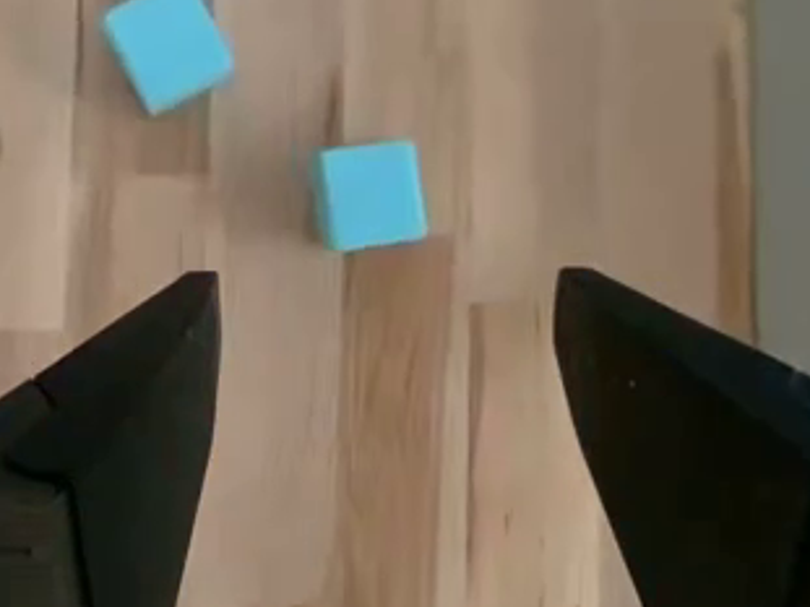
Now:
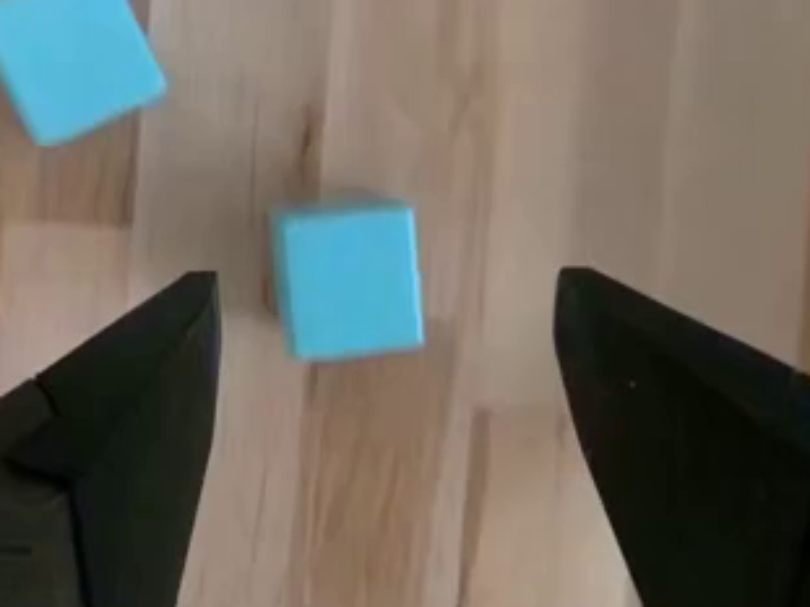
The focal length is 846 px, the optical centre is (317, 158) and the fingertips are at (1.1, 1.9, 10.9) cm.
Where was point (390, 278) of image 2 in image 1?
[401, 190]
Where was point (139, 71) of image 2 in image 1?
[213, 54]
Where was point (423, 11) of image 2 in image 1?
[411, 9]
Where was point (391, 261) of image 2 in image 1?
[400, 183]
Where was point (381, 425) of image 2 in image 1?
[401, 316]
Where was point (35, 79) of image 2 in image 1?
[146, 61]
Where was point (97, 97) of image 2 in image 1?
[188, 73]
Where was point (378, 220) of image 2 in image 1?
[389, 152]
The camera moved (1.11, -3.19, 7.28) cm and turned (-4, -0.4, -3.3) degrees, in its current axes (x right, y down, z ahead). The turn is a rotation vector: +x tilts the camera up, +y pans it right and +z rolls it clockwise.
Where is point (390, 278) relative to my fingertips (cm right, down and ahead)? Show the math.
Match in image 1: (401, 190)
Lens distortion: small
Corrected for the turn = (401, 190) rotated by (4, 0.4, 3.3) degrees = (407, 136)
Shift in y = 136 - 278 = -142 px
Pixels from centre = 136 - 158 = -22 px
Depth = (focal length · move down - pixels from centre · move ahead) / shift = (846 · (-3.19) - (-22) · 7.28) / (-142) = (-2698.74 - (-160.16)) / (-142) = -2538.58 / (-142) = 17.9 cm
Right of the camera = (x - centre x) · depth / focal length = (390 - 317) · 17.9 / 846 = 1.5 cm
Down from the camera = (y - centre y) · depth / focal length = (278 - 158) · 17.9 / 846 = 2.5 cm
From the fingertips = (right, down, depth) - fingertips = (1.5, 2.5, 17.9) - (1.1, 1.9, 10.9) = (0.4, 0.6, 7.0) cm
Between the fingers? no
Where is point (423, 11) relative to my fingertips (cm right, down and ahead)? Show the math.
Match in image 1: (411, 9)
Lens distortion: small
Corrected for the turn = (411, 9) rotated by (4, 0.4, 3.3) degrees = (429, -47)
Shift in y = -47 - 11 = -58 px
Pixels from centre = -47 - 158 = -205 px
Depth = (focal length · move down - pixels from centre · move ahead) / shift = (846 · (-3.19) - (-205) · 7.28) / (-58) = (-2698.74 - (-1492.4)) / (-58) = -1206.34 / (-58) = 20.8 cm
Right of the camera = (x - centre x) · depth / focal length = (423 - 317) · 20.8 / 846 = 2.6 cm
Down from the camera = (y - centre y) · depth / focal length = (11 - 158) · 20.8 / 846 = -3.6 cm
From the fingertips = (right, down, depth) - fingertips = (2.6, -3.6, 20.8) - (1.1, 1.9, 10.9) = (1.5, -5.5, 9.9) cm
Between the fingers? no
